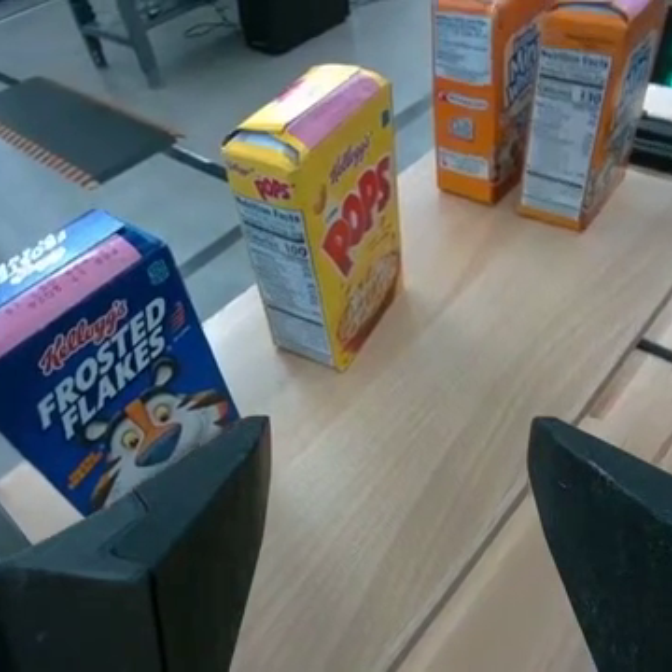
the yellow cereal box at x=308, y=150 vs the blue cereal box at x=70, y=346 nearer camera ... The blue cereal box
